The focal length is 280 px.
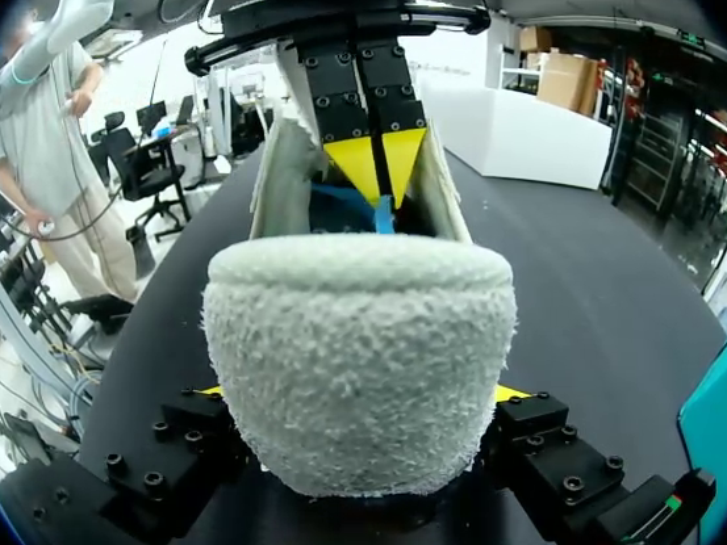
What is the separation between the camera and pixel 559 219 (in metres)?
0.289

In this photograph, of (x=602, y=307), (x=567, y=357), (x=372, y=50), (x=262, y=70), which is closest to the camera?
(x=372, y=50)

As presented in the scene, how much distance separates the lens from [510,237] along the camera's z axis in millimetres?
249

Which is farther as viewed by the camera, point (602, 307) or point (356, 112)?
point (602, 307)

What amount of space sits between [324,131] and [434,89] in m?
0.567

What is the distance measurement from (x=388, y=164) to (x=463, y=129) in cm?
40.5

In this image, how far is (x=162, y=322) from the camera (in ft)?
0.542

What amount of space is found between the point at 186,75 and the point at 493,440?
4.714 metres

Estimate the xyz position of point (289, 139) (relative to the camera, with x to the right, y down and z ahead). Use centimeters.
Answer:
(-3.4, -6.1, 11.5)

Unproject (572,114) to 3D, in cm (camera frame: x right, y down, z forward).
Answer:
(34.9, -27.0, 31.2)

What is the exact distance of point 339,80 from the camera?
10.1 centimetres

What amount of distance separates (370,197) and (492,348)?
89mm

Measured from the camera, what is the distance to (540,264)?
0.705 ft

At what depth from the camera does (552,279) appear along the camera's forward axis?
199mm

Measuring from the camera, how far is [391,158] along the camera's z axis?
0.117 m

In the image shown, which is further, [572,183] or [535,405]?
[572,183]

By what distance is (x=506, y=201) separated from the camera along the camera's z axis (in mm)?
317
